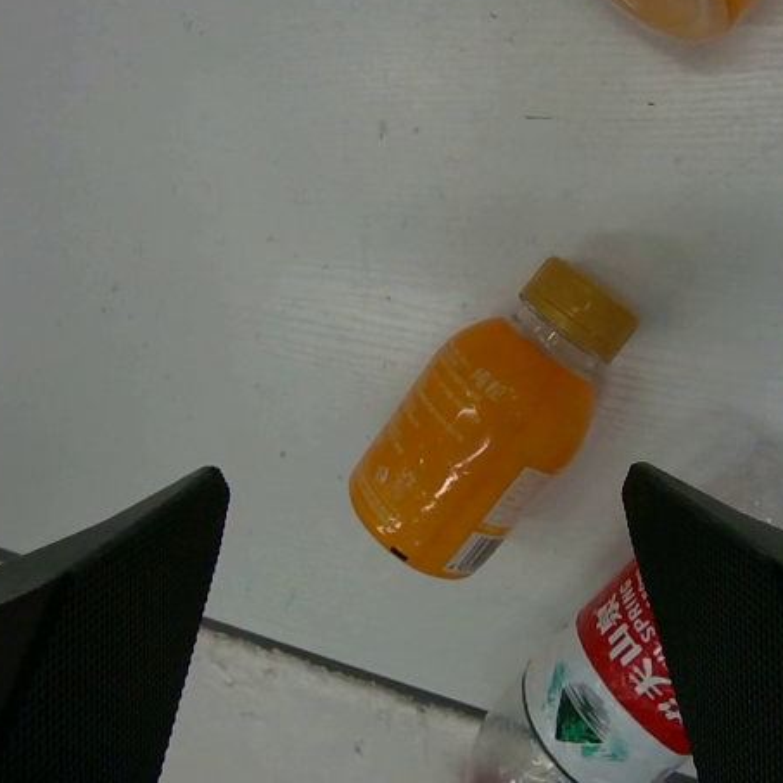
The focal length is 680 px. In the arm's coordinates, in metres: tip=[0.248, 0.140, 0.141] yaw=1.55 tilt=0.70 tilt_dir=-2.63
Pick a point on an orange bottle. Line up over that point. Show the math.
Orange bottle: at (496, 412)
Going straight down, the gripper lands at: (530, 364)
Gap right in the picture: about -0.009 m
Gap up in the picture: about -0.015 m
Picture right, in the arm's axes = (cos(yaw), sin(yaw)) = (cos(1.55), sin(1.55)) = (0.021, 1.000)
Picture up, in the arm's axes = (-sin(yaw), cos(yaw)) = (-1.000, 0.021)
Move = gap right * picture right + gap up * picture up = -0.009 * (0.021, 1.000) + (-0.015) * (-1.000, 0.021) = (0.015, -0.009) m
Target = tip + move = (0.248, 0.140) + (0.015, -0.009) = (0.263, 0.131) m
Distance to move = sqrt(0.015^2 + (-0.009)^2) = 0.017 m
Already lined up (within 0.02 m)? 0.017 < 0.02, so yes
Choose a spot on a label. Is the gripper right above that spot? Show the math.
Label: at (597, 688)
Going straight down, the gripper lands at: (530, 364)
Gap right in the picture: about 0.031 m
Gap up in the picture: about -0.113 m
Picture right, in the arm's axes = (cos(yaw), sin(yaw)) = (cos(1.55), sin(1.55)) = (0.021, 1.000)
Picture up, in the arm's axes = (-sin(yaw), cos(yaw)) = (-1.000, 0.021)
Move = gap right * picture right + gap up * picture up = 0.031 * (0.021, 1.000) + (-0.113) * (-1.000, 0.021) = (0.114, 0.029) m
Target = tip + move = (0.248, 0.140) + (0.114, 0.029) = (0.362, 0.169) m
Distance to move = sqrt(0.114^2 + 0.029^2) = 0.118 m
Lined up (within 0.02 m)? 0.118 >= 0.02, so no
